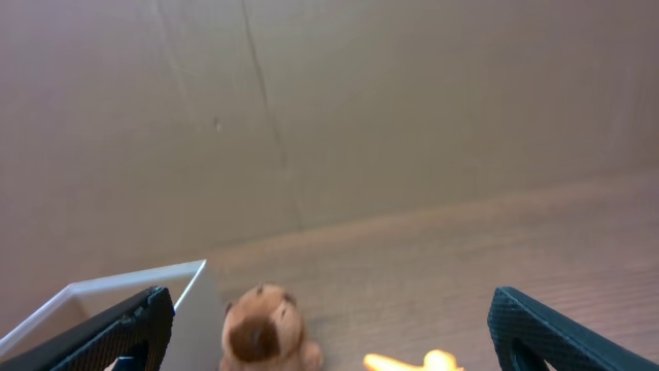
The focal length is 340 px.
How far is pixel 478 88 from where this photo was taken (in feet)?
1.842

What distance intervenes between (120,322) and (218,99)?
55.9 centimetres

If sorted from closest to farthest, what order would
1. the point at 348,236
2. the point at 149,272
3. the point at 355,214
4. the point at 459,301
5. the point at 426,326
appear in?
the point at 426,326, the point at 459,301, the point at 149,272, the point at 348,236, the point at 355,214

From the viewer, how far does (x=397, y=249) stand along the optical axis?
0.518 m

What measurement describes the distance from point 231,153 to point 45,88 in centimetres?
34.3

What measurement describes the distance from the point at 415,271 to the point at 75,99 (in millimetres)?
645

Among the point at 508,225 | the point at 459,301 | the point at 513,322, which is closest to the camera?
the point at 513,322

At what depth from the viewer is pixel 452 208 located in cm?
60.4

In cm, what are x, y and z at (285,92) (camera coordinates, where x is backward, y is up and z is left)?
(-57.5, 15.8, 7.0)

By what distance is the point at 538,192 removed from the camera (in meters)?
0.589

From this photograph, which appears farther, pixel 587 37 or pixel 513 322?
pixel 587 37

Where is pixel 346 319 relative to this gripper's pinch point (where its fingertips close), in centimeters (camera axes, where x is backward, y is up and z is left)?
(-30.3, -12.7, -2.4)

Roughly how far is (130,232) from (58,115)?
251 mm

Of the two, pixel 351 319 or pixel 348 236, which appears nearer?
pixel 351 319

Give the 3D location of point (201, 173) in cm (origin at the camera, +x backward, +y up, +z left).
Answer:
(-62.9, 2.0, 23.6)

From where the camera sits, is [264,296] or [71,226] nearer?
[264,296]

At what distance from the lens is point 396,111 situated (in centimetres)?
57.9

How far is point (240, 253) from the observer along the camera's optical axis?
629 mm

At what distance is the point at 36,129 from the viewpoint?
24.09 inches

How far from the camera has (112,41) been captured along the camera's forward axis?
0.557 m

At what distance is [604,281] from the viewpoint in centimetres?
36.2

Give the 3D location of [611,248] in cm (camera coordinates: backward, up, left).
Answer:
(-40.9, -8.0, -35.2)

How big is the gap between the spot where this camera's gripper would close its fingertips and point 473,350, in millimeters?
293

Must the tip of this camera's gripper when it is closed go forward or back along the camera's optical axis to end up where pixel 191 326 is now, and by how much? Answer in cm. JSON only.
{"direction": "forward", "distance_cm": 23.7}

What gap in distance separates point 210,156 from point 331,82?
0.257 m

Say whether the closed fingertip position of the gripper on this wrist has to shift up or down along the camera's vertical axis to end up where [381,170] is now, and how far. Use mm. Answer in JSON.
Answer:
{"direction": "up", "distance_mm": 60}

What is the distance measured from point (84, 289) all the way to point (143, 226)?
0.878 ft
